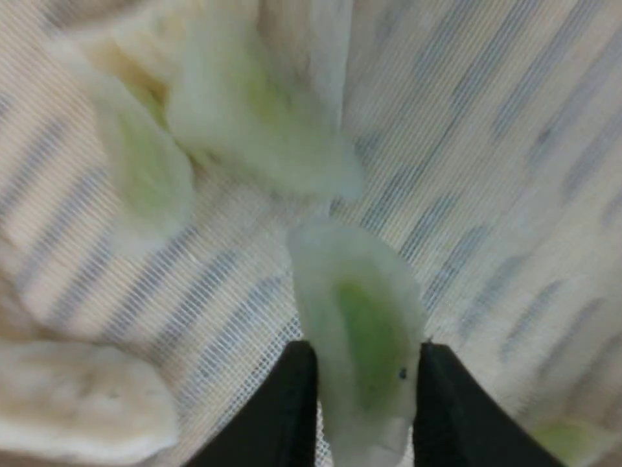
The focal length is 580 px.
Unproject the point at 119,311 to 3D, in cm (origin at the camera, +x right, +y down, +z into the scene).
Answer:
(-4.9, 2.0, 15.5)

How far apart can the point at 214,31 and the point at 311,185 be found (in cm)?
4.1

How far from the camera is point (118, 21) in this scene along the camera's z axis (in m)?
0.130

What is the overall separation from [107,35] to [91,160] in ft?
0.095

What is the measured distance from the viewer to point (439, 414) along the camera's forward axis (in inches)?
3.53

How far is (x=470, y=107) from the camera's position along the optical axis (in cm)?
14.8

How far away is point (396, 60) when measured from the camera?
144 millimetres

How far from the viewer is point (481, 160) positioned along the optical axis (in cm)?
15.1

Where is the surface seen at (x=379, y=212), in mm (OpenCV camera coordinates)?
(18, -6, 152)

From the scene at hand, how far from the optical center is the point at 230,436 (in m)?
0.082

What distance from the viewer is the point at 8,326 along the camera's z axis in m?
0.154

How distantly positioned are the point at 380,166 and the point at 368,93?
0.018 metres

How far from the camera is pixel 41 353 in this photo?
0.514ft

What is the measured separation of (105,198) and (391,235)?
0.235ft

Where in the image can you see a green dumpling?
[367,324]
